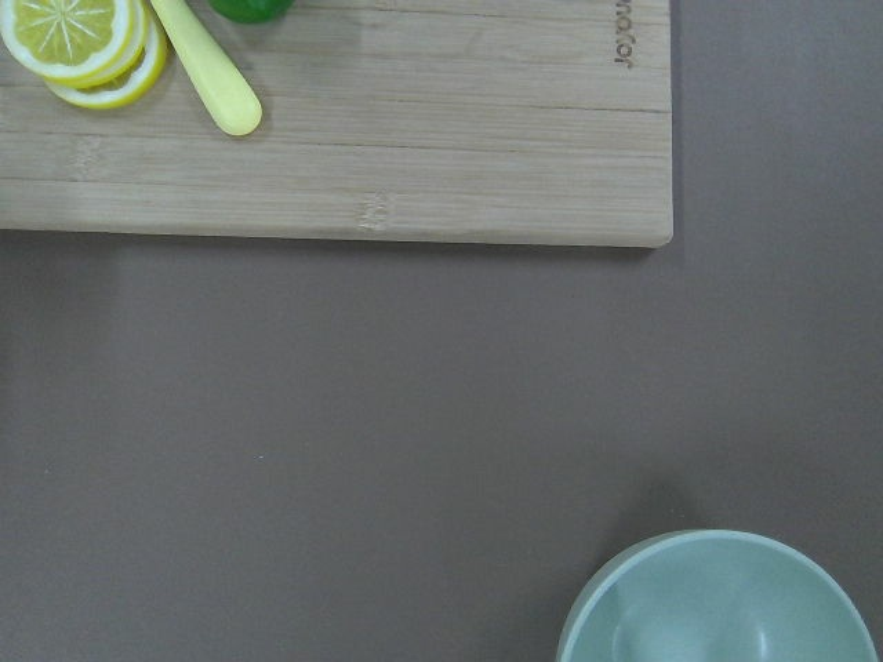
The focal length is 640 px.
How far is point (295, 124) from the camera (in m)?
0.30
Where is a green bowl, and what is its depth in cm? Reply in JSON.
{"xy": [687, 596], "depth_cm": 30.6}
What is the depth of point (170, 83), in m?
0.30
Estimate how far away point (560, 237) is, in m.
0.31
